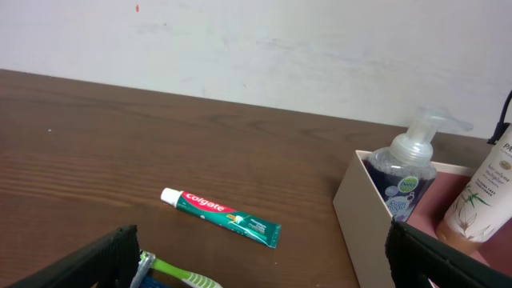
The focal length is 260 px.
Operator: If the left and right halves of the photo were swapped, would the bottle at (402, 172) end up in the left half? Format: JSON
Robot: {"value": "yes"}
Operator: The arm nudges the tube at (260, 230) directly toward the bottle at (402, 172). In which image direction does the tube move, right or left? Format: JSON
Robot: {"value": "right"}
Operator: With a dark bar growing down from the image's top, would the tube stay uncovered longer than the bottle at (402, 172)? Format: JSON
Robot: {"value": "yes"}
